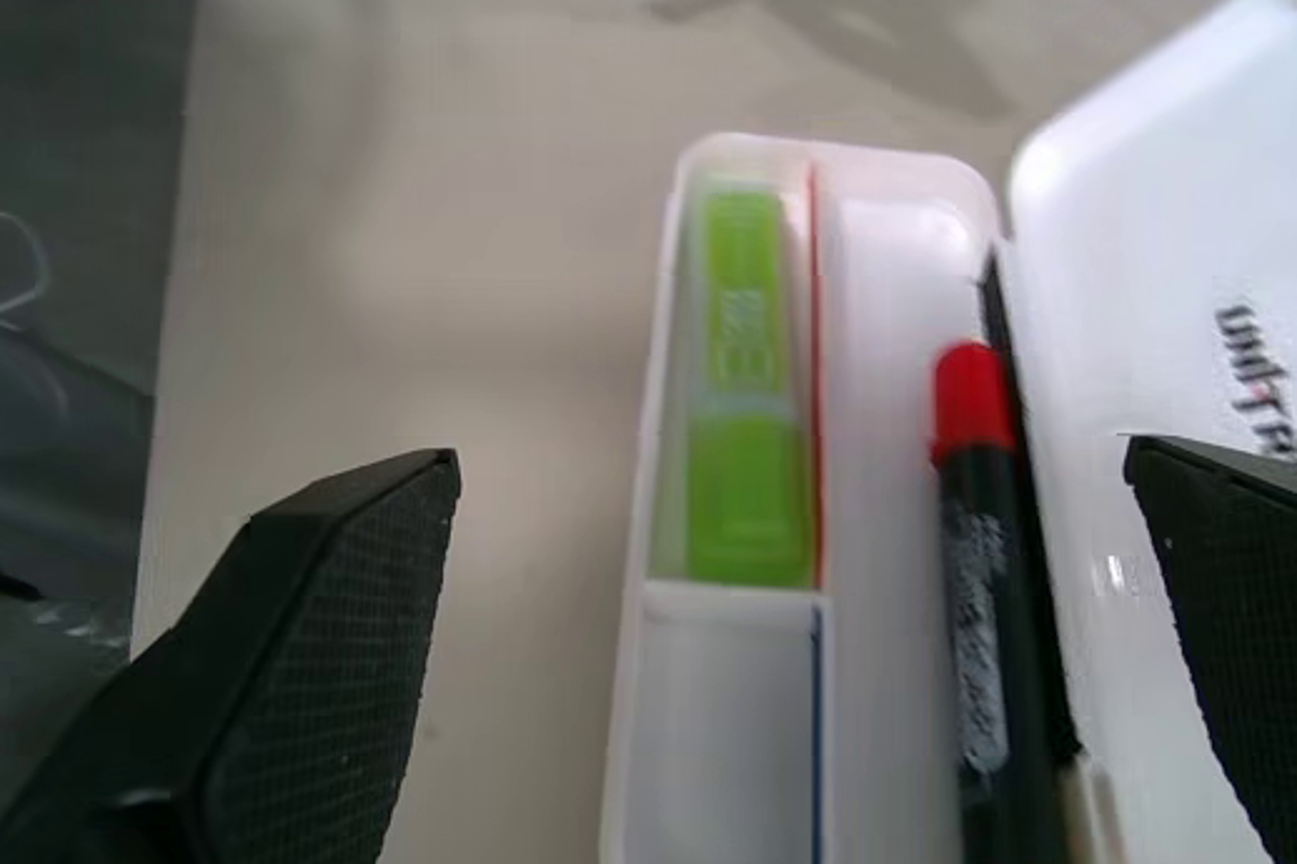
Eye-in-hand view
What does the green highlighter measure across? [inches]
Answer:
Around 0.9 inches, I'd say.
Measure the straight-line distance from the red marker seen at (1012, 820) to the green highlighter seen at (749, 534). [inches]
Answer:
They're about 2.9 inches apart.
